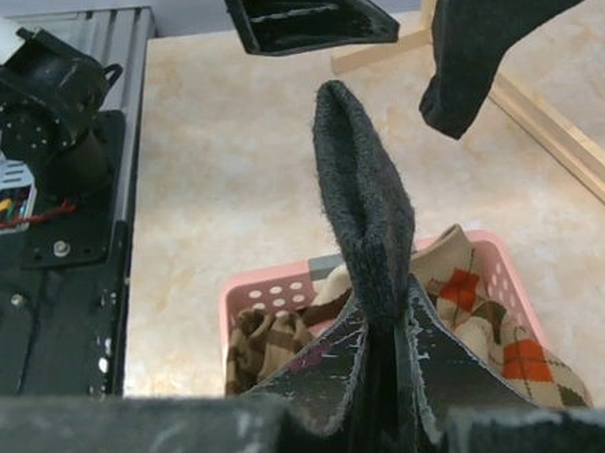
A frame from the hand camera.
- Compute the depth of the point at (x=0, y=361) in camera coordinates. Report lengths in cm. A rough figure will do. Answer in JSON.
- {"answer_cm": 51}
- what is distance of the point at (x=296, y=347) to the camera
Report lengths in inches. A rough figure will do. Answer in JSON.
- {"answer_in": 16}
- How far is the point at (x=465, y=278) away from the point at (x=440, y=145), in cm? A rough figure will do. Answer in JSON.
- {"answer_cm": 22}
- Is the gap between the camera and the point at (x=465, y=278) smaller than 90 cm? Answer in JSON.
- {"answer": true}
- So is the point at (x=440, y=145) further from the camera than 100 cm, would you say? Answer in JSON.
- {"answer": false}
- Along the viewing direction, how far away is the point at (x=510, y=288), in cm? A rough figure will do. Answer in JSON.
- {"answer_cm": 42}
